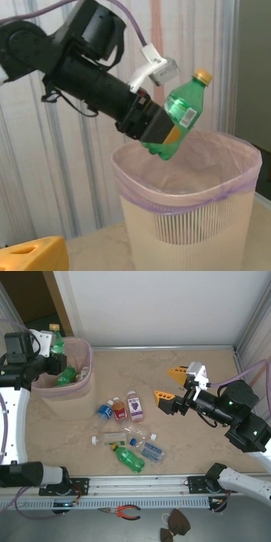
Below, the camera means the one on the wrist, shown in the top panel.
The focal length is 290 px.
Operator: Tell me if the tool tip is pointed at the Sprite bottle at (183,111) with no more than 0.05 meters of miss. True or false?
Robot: false
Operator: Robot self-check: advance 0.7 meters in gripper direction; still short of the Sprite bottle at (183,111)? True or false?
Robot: false
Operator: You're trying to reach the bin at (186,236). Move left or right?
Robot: right
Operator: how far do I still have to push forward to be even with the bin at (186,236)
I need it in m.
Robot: 0.287
